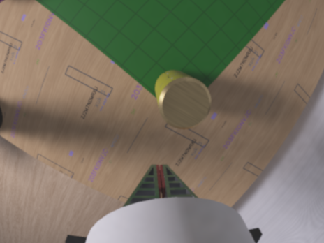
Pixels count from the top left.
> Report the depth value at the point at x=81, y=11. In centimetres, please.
28.4
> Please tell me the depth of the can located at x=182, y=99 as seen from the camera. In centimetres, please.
22.7
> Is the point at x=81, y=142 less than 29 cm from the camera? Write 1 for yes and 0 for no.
0
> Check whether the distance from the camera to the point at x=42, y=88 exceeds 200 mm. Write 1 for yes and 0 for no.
1
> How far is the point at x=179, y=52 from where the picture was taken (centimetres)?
32.4
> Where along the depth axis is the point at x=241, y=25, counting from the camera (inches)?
12.3
